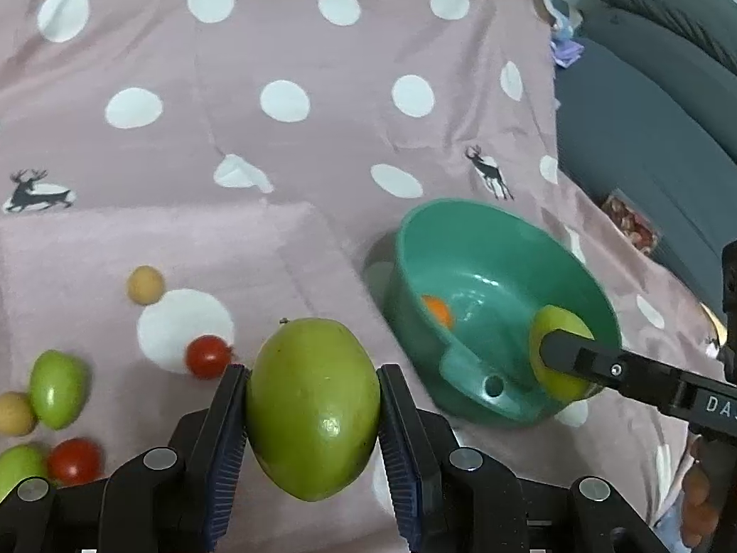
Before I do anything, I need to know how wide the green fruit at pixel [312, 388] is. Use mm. 32 millimeters
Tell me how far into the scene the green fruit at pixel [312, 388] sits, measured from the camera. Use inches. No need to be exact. 4 inches
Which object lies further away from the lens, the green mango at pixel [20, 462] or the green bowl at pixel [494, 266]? the green bowl
